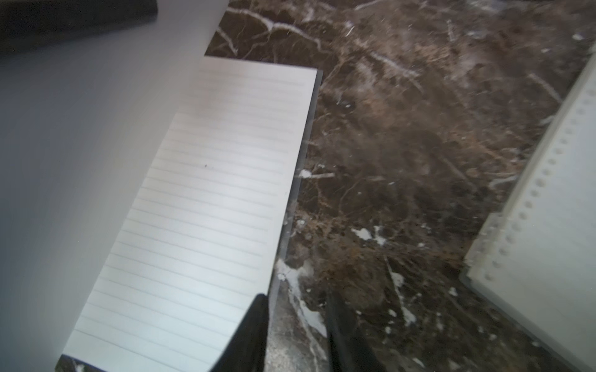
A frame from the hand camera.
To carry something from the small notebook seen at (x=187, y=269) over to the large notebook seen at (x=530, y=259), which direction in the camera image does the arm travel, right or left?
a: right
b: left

a

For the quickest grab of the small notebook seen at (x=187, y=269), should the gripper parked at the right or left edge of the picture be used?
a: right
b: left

b

